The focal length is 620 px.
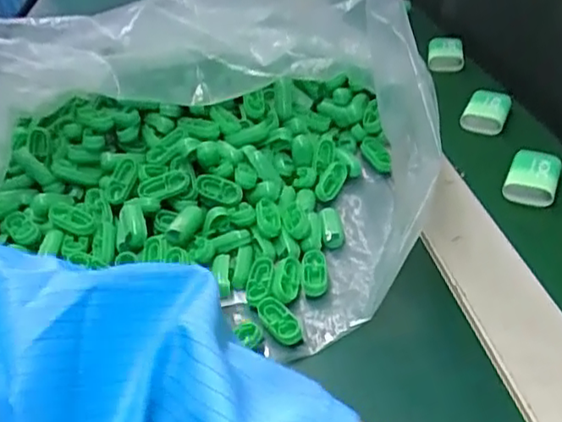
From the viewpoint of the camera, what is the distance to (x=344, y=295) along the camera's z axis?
37.1 cm

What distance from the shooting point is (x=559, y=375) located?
1.034 feet

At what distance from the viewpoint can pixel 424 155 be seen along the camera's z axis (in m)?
0.365

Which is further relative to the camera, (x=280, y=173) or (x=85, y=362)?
(x=280, y=173)

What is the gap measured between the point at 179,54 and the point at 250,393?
0.938 feet

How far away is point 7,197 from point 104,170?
6.8cm

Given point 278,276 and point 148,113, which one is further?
point 148,113

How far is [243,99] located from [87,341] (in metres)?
0.287

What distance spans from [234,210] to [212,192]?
0.026 m

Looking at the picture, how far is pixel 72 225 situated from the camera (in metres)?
0.413

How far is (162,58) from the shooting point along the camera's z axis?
1.472ft

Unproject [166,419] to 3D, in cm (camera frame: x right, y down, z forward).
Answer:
(-3.9, 7.2, 21.6)

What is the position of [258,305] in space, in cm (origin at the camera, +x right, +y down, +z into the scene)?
(-1.3, 5.5, 36.5)

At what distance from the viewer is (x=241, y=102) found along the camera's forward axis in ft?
1.575

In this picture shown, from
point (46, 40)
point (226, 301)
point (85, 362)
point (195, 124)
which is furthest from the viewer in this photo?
point (195, 124)

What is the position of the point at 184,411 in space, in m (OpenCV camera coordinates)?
(-0.032, 0.067, 0.210)

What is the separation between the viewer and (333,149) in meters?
0.471

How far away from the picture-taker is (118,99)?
43.1 cm

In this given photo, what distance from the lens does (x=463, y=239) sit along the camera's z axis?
1.309 feet

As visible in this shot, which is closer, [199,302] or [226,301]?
[199,302]

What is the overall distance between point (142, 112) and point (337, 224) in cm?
16.5

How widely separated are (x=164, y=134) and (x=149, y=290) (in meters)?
0.229

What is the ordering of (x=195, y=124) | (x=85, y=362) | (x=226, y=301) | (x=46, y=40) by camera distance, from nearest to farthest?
(x=85, y=362)
(x=226, y=301)
(x=46, y=40)
(x=195, y=124)
